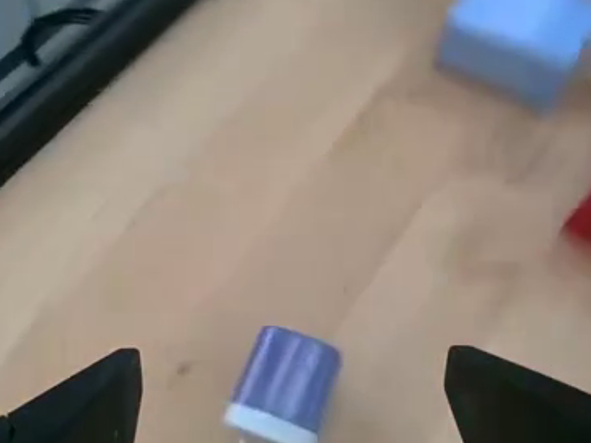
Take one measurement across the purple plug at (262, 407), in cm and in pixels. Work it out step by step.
Actual span ~ 2.9 cm
Edges: (231, 396), (322, 429)
Span in the image = sqrt((322 - 231)**2 + (429 - 396)**2) = 97 px
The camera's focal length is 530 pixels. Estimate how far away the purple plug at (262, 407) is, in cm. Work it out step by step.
Depth = focal length * actual span / span in the image = 530 * 2.9 / 97 = 15.8 cm
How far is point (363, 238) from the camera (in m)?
0.211
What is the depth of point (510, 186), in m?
0.216
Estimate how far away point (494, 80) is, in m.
0.235
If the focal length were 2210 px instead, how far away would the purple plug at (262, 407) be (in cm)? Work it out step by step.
Depth = focal length * actual span / span in the image = 2210 * 2.9 / 97 = 66.1 cm
